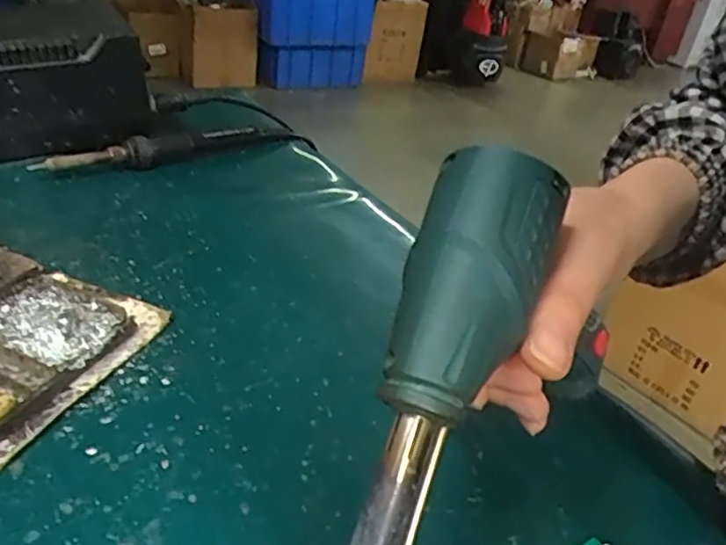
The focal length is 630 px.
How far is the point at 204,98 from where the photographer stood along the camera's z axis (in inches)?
21.08

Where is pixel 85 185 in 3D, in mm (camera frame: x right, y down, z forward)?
(-198, -62, 453)

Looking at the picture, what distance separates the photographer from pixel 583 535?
0.261 metres

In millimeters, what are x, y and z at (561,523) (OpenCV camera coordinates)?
(83, 106, 267)

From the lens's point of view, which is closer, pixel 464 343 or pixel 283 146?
pixel 464 343

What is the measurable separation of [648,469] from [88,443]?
248mm

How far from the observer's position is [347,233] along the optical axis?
1.472ft

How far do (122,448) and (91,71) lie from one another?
307 millimetres

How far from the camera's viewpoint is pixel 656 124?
0.347m

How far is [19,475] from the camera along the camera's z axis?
25.3 cm

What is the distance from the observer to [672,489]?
28.1cm

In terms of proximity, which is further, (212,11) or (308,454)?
(212,11)

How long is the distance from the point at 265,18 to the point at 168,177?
2.411 m

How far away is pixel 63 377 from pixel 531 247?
0.710 ft

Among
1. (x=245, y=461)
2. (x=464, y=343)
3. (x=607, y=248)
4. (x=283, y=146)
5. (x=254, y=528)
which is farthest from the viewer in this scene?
(x=283, y=146)

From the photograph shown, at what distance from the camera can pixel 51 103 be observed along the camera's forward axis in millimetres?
459

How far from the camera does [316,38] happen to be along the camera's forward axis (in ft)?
9.192

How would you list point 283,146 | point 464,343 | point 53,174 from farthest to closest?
point 283,146 → point 53,174 → point 464,343

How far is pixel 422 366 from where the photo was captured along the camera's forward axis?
0.182 meters

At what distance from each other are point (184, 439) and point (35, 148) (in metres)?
0.304

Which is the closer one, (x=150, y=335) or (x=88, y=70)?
(x=150, y=335)

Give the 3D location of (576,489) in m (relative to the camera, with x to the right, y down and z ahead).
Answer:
(0.095, 0.096, 0.281)

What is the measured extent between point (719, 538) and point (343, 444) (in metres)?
0.164
